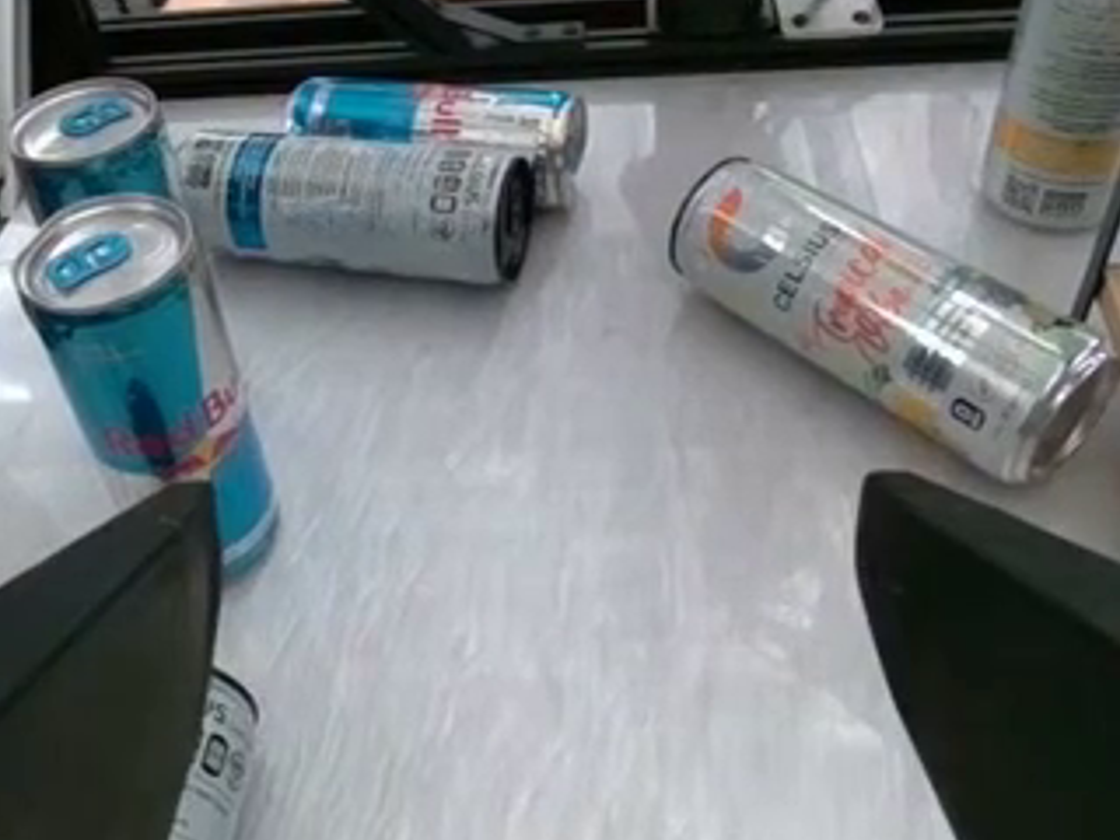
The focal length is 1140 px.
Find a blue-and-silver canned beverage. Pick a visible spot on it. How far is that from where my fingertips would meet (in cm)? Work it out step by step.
Where the fingertips would meet: pixel (539, 542), depth ≈ 10.9 cm
Blue-and-silver canned beverage: pixel (110, 271), depth ≈ 31.8 cm
Forward = object depth - fingertip depth = 31.8 - 10.9 = 20.9 cm
Right of the fingertips ≈ -10.0 cm
Down from the fingertips ≈ -4.0 cm
Straight-line distance = √(forward² + right² + down²) = √(20.9² + (-10.0)² + (-4.0)²) = 23.5 cm
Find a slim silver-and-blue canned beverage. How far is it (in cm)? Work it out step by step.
Pixel: (89, 127)
Opposite edges: (16, 159), (164, 130)
Size in pixels = √((164 - 16)² + (159 - 130)²) = 151 px
Actual size ≈ 4.9 cm
Depth = focal length × actual size / size in pixels = 1140 × 4.9 / 151 = 37.0 cm
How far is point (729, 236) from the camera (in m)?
0.428
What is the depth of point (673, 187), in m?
0.531
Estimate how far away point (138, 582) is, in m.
0.083
